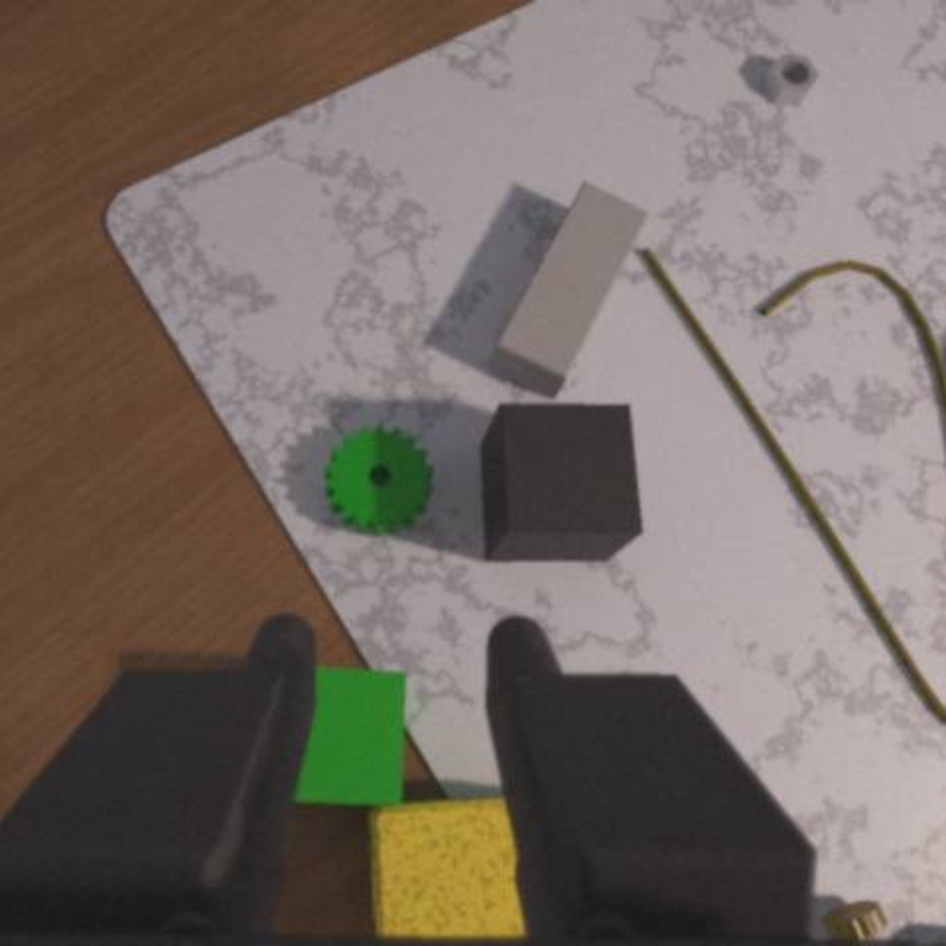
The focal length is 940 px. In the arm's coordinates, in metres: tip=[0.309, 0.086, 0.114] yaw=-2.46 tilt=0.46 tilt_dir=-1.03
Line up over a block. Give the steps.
Block: pixel (355, 738)
Going straight down, the gripper lands at: (371, 716)
Gap right in the picture ≈ -0.004 m
Gap up in the picture ≈ -0.007 m
Picture right, in the arm's axes = (cos(yaw), sin(yaw)) = (cos(-2.46), sin(-2.46)) = (-0.777, -0.630)
Picture up, in the arm's axes = (-sin(yaw), cos(yaw)) = (0.630, -0.777)
Move = gap right * picture right + gap up * picture up = -0.004 * (-0.777, -0.630) + (-0.007) * (0.630, -0.777) = (-0.001, 0.008) m
Target = tip + move = (0.309, 0.086) + (-0.001, 0.008) = (0.308, 0.094) m
Distance to move = sqrt((-0.001)^2 + 0.008^2) = 0.008 m
Lined up before the move (within 0.02 m)? 0.008 < 0.02, so yes
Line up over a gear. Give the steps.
Gear: pixel (385, 464)
Going straight down, the gripper lands at: (371, 716)
Gap right in the picture ≈ 0.004 m
Gap up in the picture ≈ 0.091 m
Picture right, in the arm's axes = (cos(yaw), sin(yaw)) = (cos(-2.46), sin(-2.46)) = (-0.777, -0.630)
Picture up, in the arm's axes = (-sin(yaw), cos(yaw)) = (0.630, -0.777)
Move = gap right * picture right + gap up * picture up = 0.004 * (-0.777, -0.630) + 0.091 * (0.630, -0.777) = (0.054, -0.073) m
Target = tip + move = (0.309, 0.086) + (0.054, -0.073) = (0.363, 0.013) m
Distance to move = sqrt(0.054^2 + (-0.073)^2) = 0.091 m
Lined up before the move (within 0.02 m)? 0.091 >= 0.02, so no
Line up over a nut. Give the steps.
Nut: pixel (793, 71)
Going straight down, the gripper lands at: (371, 716)
Gap right in the picture ≈ 0.186 m
Gap up in the picture ≈ 0.286 m
Picture right, in the arm's axes = (cos(yaw), sin(yaw)) = (cos(-2.46), sin(-2.46)) = (-0.777, -0.630)
Picture up, in the arm's axes = (-sin(yaw), cos(yaw)) = (0.630, -0.777)
Move = gap right * picture right + gap up * picture up = 0.186 * (-0.777, -0.630) + 0.286 * (0.630, -0.777) = (0.036, -0.339) m
Target = tip + move = (0.309, 0.086) + (0.036, -0.339) = (0.345, -0.253) m
Distance to move = sqrt(0.036^2 + (-0.339)^2) = 0.341 m
Lined up before the move (within 0.02 m)? 0.341 >= 0.02, so no
